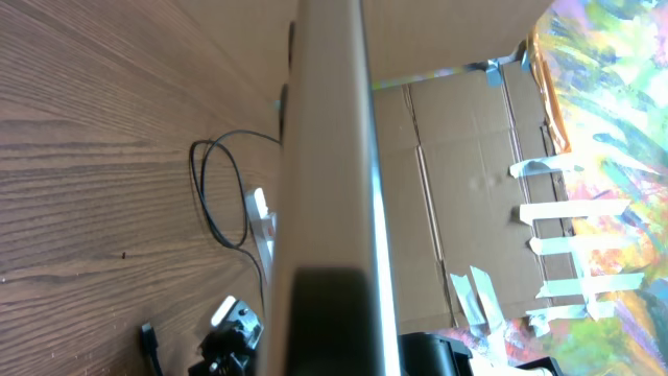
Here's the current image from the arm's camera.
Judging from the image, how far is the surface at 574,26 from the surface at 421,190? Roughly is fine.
Approximately 73 cm.
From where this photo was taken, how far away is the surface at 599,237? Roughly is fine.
Maybe 108 cm.
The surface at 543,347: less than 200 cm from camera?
Yes
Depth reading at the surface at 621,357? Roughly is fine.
107 cm from the camera.
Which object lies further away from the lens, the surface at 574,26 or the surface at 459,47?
I'd go with the surface at 574,26.
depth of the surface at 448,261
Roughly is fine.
Close to 111 cm.
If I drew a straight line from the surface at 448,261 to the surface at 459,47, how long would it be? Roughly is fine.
Roughly 65 cm in a straight line.
